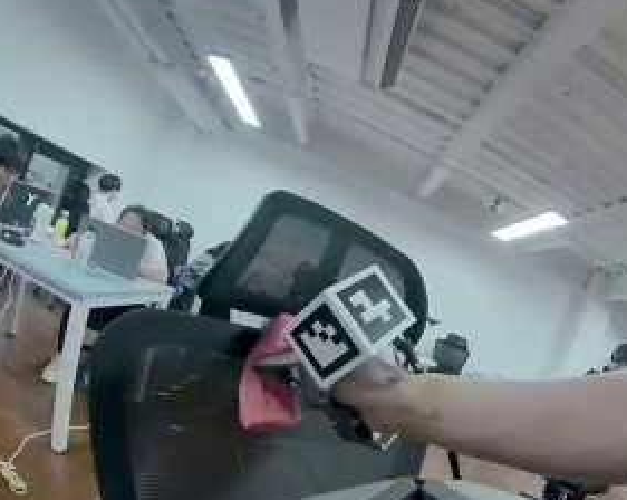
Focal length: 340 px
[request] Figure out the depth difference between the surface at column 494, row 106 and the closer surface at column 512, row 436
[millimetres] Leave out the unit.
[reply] 1946
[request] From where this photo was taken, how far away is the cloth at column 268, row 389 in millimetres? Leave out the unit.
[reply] 357
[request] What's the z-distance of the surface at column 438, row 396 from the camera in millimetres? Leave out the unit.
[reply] 238
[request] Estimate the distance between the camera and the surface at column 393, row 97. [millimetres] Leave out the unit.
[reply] 2961
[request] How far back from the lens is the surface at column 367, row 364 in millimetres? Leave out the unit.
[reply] 271
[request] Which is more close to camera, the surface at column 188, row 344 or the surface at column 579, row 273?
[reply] surface at column 188, row 344
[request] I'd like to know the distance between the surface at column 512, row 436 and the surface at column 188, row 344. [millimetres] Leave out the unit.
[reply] 310
